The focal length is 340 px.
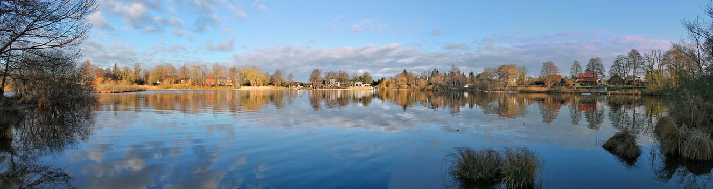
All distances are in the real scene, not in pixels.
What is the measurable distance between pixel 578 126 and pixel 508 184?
13.0 meters

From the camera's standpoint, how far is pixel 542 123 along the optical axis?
17656 mm

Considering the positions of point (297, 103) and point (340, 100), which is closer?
point (297, 103)

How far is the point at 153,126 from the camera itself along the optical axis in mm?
15016

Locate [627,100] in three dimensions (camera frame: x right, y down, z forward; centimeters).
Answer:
(3312, 76, 4144)

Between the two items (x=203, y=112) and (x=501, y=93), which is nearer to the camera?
(x=203, y=112)

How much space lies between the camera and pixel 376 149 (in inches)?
408

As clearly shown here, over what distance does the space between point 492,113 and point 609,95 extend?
48.5m

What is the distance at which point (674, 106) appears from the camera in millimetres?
14742

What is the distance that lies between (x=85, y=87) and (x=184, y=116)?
63.7ft

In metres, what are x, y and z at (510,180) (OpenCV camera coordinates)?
(2.93, 1.63, 6.45)

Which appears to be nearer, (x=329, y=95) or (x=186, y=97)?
(x=186, y=97)

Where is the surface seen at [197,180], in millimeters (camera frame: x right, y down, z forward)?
(-3236, 1735, 6883)

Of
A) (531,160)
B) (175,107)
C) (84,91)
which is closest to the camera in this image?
(531,160)

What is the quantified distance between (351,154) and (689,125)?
12038 millimetres

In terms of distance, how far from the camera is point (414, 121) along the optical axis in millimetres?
18094

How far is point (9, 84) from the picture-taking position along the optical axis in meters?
21.7

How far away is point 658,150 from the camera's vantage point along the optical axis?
1052cm

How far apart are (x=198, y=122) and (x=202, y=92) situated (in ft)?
207

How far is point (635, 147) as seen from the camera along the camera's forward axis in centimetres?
999

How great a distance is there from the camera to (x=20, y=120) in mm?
16203

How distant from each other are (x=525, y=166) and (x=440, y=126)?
30.1 ft

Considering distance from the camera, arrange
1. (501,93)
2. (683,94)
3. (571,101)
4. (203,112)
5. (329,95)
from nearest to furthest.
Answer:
1. (683,94)
2. (203,112)
3. (571,101)
4. (329,95)
5. (501,93)
